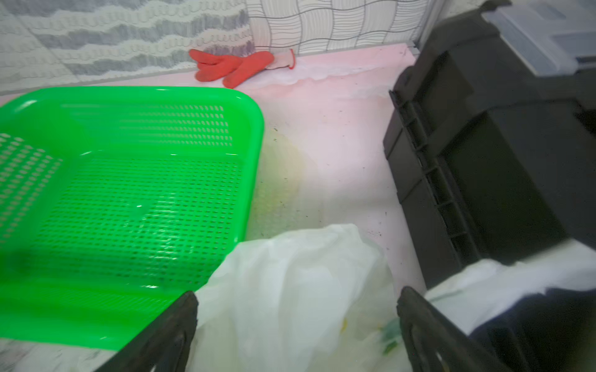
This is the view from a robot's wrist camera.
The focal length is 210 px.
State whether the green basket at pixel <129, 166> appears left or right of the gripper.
Left!
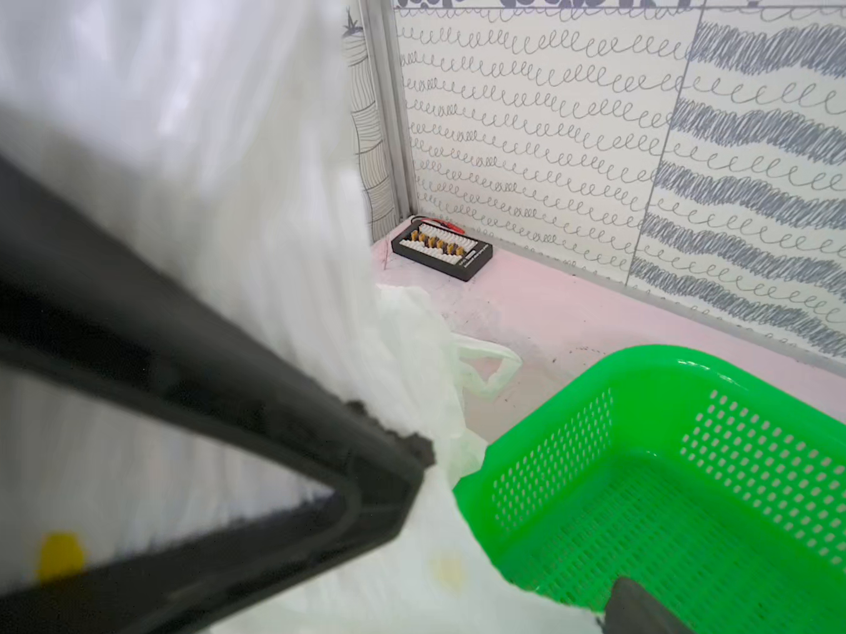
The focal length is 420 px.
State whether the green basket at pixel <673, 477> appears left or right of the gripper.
Right!
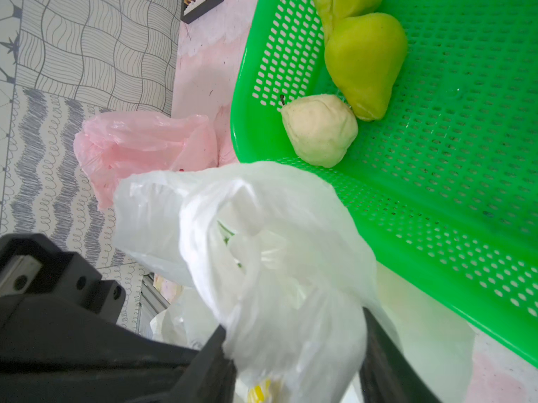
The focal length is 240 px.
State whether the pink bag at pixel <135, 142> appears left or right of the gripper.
Left!
